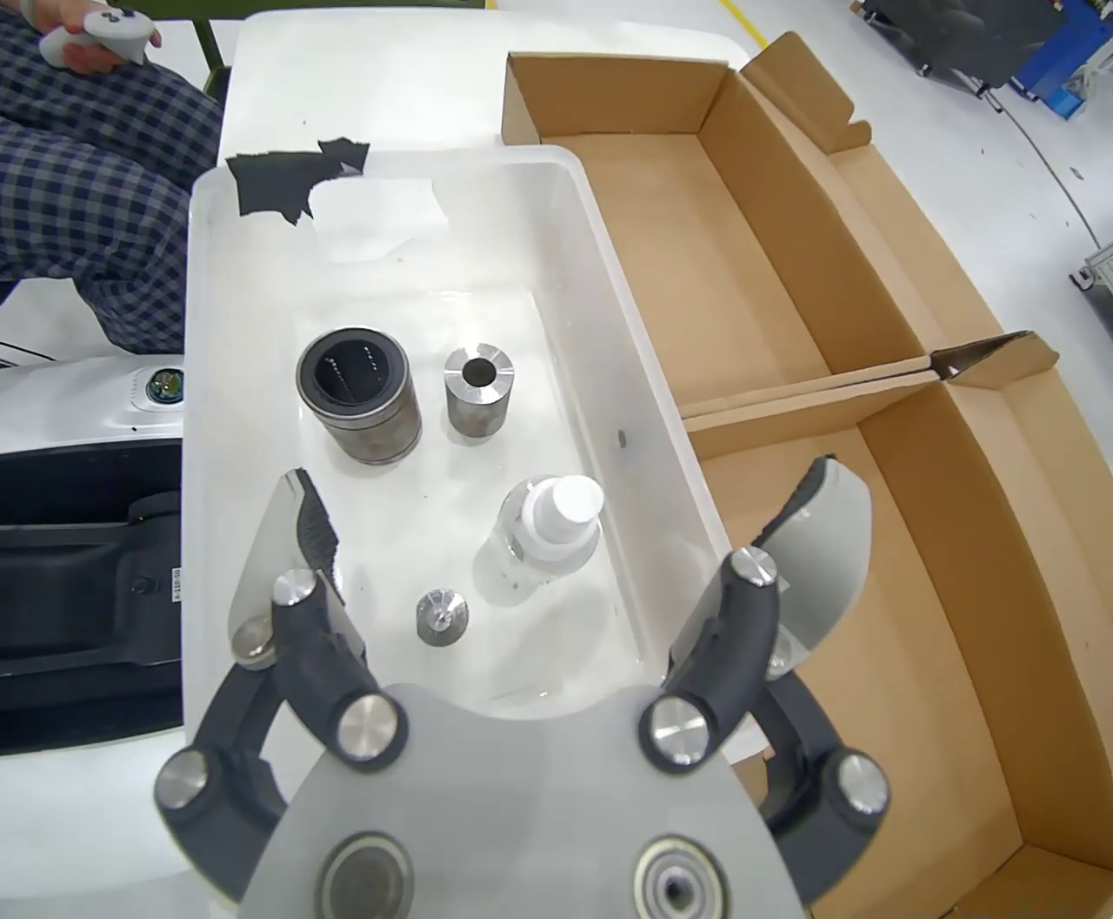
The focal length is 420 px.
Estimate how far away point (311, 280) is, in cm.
25.9
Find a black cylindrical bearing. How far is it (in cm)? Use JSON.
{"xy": [353, 374], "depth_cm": 22.0}
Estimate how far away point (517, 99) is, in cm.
30.0
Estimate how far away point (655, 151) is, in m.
0.39
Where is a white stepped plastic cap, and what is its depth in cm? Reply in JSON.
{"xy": [566, 512], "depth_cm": 11.6}
